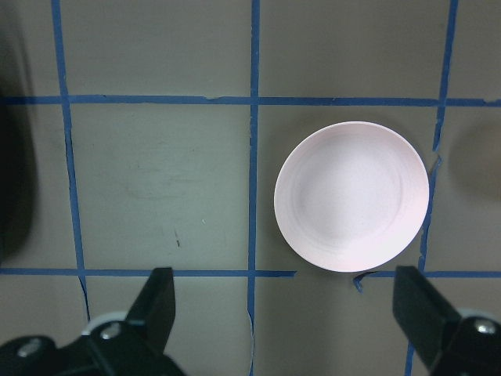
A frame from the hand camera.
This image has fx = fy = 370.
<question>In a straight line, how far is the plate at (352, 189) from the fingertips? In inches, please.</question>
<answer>13.7</answer>
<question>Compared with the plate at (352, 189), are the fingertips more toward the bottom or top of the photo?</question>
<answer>bottom</answer>
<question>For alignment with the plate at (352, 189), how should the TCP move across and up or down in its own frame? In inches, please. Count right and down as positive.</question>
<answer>(4.3, 1.3)</answer>
